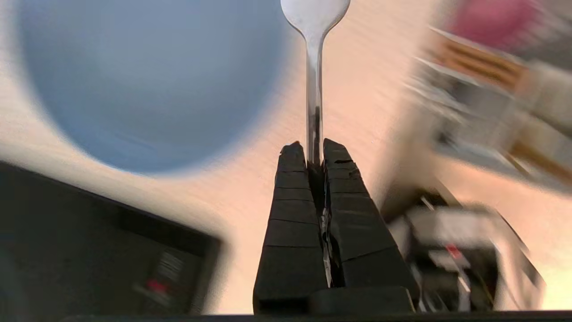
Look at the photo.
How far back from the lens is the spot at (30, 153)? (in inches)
10.1 in
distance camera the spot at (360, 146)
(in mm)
233 mm
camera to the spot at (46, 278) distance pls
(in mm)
270 mm
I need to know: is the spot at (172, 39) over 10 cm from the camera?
Yes
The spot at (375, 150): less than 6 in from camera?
No
